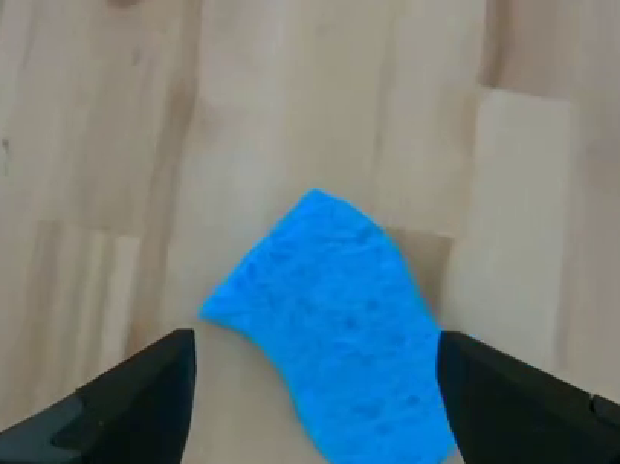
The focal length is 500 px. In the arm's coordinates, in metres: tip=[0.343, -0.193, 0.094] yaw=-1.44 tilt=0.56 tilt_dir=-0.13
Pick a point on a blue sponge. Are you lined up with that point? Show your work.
Blue sponge: at (318, 296)
Going straight down, the gripper lands at: (275, 361)
Gap right in the picture: about 0.015 m
Gap up in the picture: about 0.024 m
Picture right, in the arm's axes = (cos(yaw), sin(yaw)) = (cos(-1.44), sin(-1.44)) = (0.130, -0.991)
Picture up, in the arm's axes = (-sin(yaw), cos(yaw)) = (0.991, 0.130)
Move = gap right * picture right + gap up * picture up = 0.015 * (0.130, -0.991) + 0.024 * (0.991, 0.130) = (0.026, -0.012) m
New position = tip + move = (0.343, -0.193) + (0.026, -0.012) = (0.369, -0.205) m
Length of the move = sqrt(0.026^2 + (-0.012)^2) = 0.029 m
Lined up (within 0.02 m)? 0.029 >= 0.02, so no
